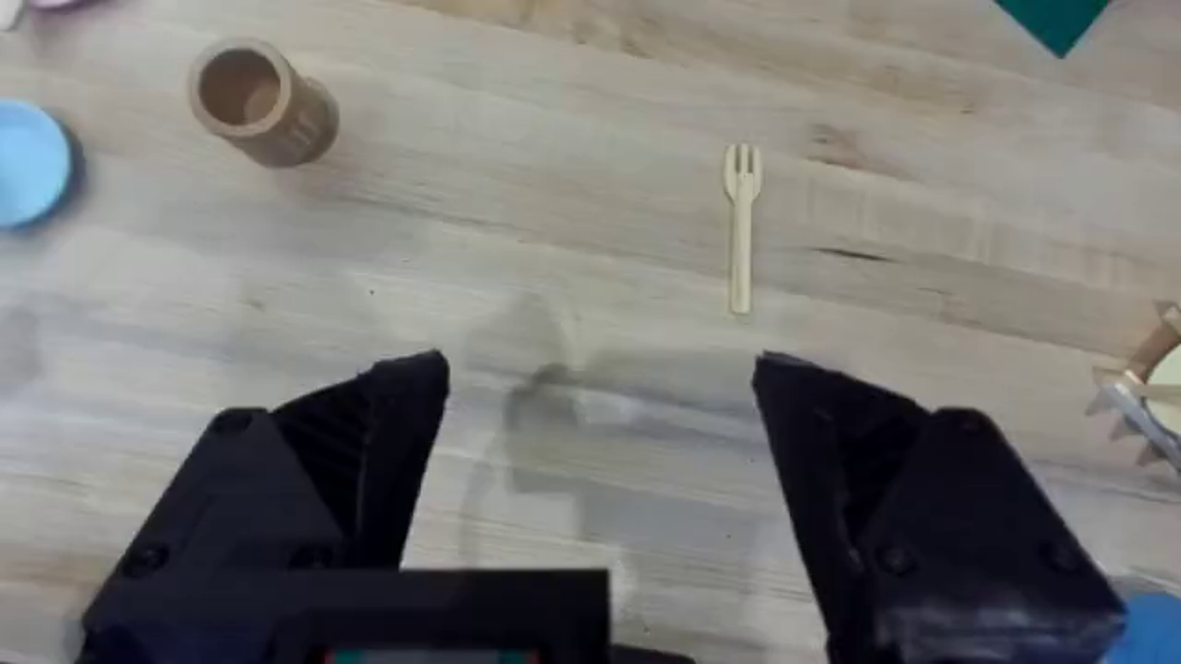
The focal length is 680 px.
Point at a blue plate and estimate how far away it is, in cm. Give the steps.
Location: (34, 146)
Edge pixels: (35, 107), (35, 218)
Apparent size = 218 - 107 = 111 px
True size ≈ 6.8 cm
Depth = focal length × true size / apparent size = 680 × 6.8 / 111 = 41.7 cm
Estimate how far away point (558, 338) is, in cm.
43.5
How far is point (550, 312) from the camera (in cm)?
43.6
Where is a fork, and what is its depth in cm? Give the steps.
Location: (744, 159)
Edge pixels: (742, 144), (742, 314)
Apparent size = 314 - 144 = 170 px
True size ≈ 11.3 cm
Depth = focal length × true size / apparent size = 680 × 11.3 / 170 = 45.2 cm
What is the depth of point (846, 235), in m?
0.453
